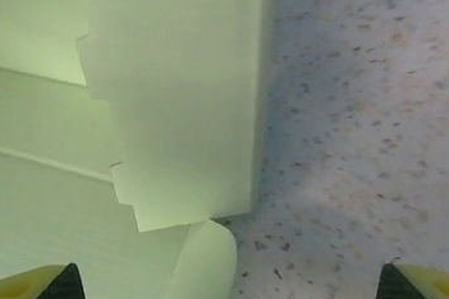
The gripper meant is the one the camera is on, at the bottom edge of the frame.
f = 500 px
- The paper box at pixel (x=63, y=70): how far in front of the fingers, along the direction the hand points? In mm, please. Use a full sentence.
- The gripper's remaining advance to be level with the paper box at pixel (x=63, y=70) is 129mm.
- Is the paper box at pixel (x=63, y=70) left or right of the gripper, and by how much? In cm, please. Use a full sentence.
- The lateral offset of the paper box at pixel (x=63, y=70) from the gripper fingertips is 7.0cm left.
